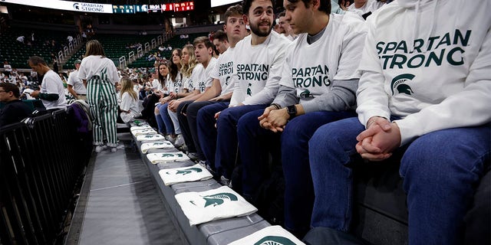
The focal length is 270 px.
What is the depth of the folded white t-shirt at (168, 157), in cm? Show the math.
Opposite edges: (147, 159), (188, 156)
Physical span ≈ 31.5 cm
Apparent span = sqrt((188 - 147)^2 + (159 - 156)^2) = 41 px
Depth = focal length * physical span / apparent span = 270 * 31.5 / 41 = 207.4 cm
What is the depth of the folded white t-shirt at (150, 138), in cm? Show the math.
Opposite edges: (136, 138), (164, 136)
Physical span ≈ 31.3 cm
Apparent span = sqrt((164 - 136)^2 + (138 - 136)^2) = 28 px
Depth = focal length * physical span / apparent span = 270 * 31.3 / 28 = 301.8 cm
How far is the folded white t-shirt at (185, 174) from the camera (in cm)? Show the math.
Opposite edges: (161, 178), (209, 171)
Physical span ≈ 29.8 cm
Apparent span = sqrt((209 - 161)^2 + (178 - 171)^2) = 49 px
Depth = focal length * physical span / apparent span = 270 * 29.8 / 49 = 164.2 cm
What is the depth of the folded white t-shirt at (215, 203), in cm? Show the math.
Opposite edges: (174, 195), (256, 210)
Physical span ≈ 36.6 cm
Apparent span = sqrt((256 - 174)^2 + (210 - 195)^2) = 83 px
Depth = focal length * physical span / apparent span = 270 * 36.6 / 83 = 119.1 cm
